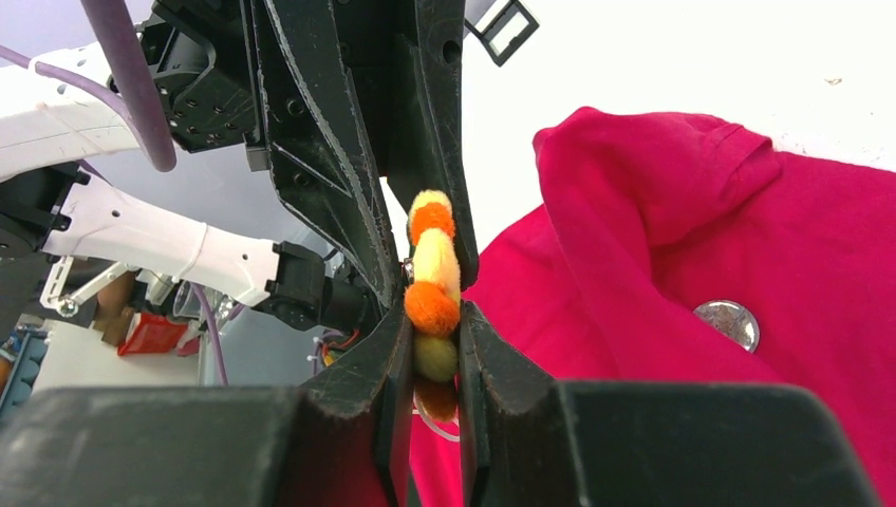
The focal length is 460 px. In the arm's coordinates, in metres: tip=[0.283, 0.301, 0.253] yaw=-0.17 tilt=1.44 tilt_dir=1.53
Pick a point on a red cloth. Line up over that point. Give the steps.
Red cloth: pixel (689, 219)
Spot straight below the gripper: (692, 409)
Gap right in the picture ≈ 0.039 m
Gap up in the picture ≈ 0.115 m
Picture right, in the arm's axes = (cos(yaw), sin(yaw)) = (cos(-0.17), sin(-0.17)) = (0.986, -0.169)
Picture up, in the arm's axes = (-sin(yaw), cos(yaw)) = (0.169, 0.986)
Move = gap right × picture right + gap up × picture up = 0.039 × (0.986, -0.169) + 0.115 × (0.169, 0.986) = (0.058, 0.107) m
Target = tip + move = (0.283, 0.301) + (0.058, 0.107) = (0.341, 0.408) m
Distance to move = √(0.058² + 0.107²) = 0.122 m
Lined up before moving (within 0.02 m)? 0.122 ≥ 0.02, so no
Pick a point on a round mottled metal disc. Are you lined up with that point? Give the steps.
Round mottled metal disc: pixel (726, 316)
Spot straight below the gripper: (692, 409)
Gap right in the picture ≈ 0.036 m
Gap up in the picture ≈ 0.055 m
Picture right, in the arm's axes = (cos(yaw), sin(yaw)) = (cos(-0.17), sin(-0.17)) = (0.986, -0.169)
Picture up, in the arm's axes = (-sin(yaw), cos(yaw)) = (0.169, 0.986)
Move = gap right × picture right + gap up × picture up = 0.036 × (0.986, -0.169) + 0.055 × (0.169, 0.986) = (0.045, 0.048) m
Target = tip + move = (0.283, 0.301) + (0.045, 0.048) = (0.328, 0.349) m
Distance to move = √(0.045² + 0.048²) = 0.066 m
Lined up (within 0.02 m)? 0.066 ≥ 0.02, so no
